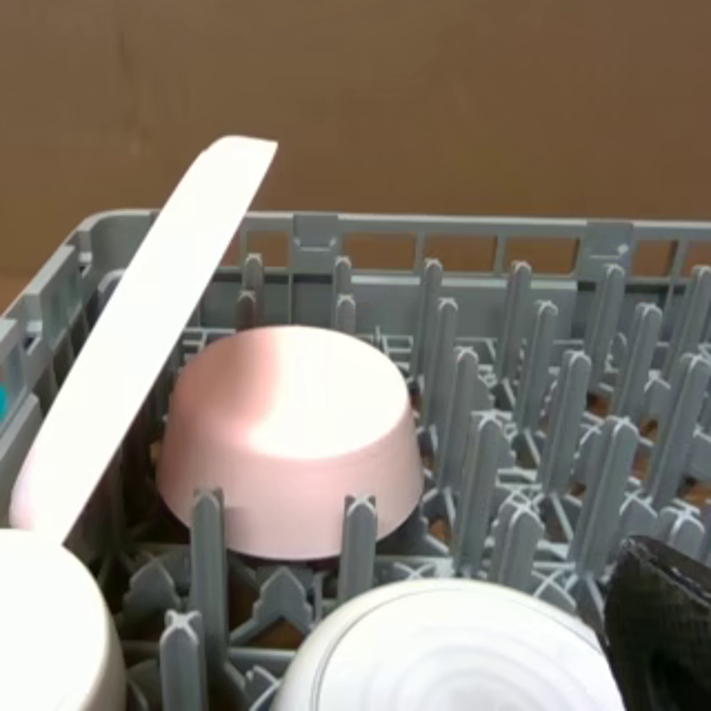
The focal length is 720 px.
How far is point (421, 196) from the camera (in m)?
0.589
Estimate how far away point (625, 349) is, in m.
0.427
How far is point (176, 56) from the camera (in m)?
0.556
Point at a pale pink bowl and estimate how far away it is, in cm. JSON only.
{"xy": [289, 434], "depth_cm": 27.0}
